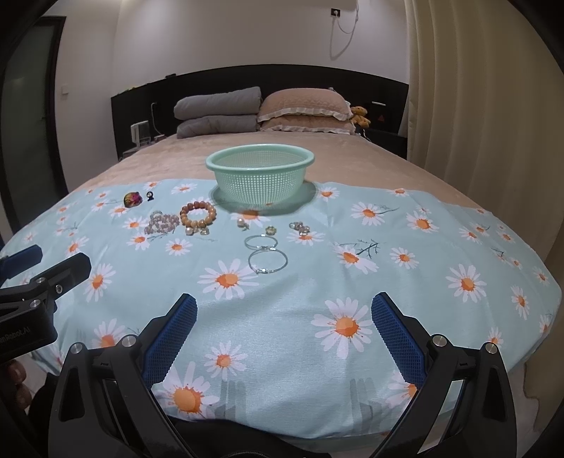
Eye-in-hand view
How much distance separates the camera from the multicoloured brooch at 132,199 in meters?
The depth is 0.39 meters.
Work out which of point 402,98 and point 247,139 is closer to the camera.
Point 247,139, I think.
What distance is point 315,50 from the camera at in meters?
Its depth is about 1.39 meters.
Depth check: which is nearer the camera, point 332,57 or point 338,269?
That would be point 338,269.
